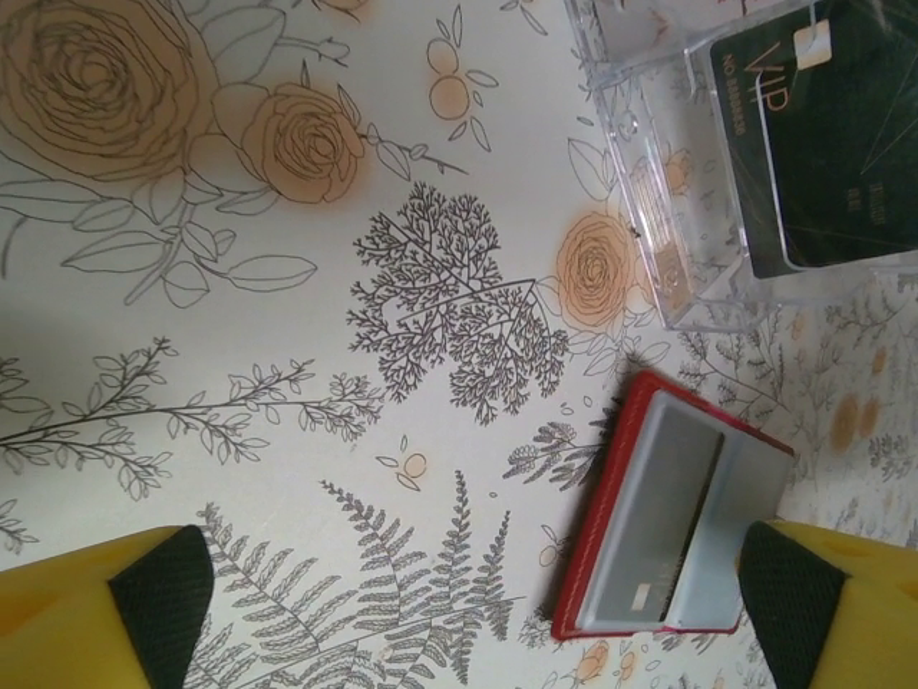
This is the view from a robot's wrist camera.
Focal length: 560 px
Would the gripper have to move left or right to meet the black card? right
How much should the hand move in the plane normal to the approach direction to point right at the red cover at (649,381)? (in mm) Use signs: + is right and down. 67, 31
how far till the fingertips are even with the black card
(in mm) 114
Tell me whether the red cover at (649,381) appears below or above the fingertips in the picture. above
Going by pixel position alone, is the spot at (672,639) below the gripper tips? yes
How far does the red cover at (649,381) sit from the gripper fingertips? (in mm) 134
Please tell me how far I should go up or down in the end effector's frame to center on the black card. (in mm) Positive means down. -59
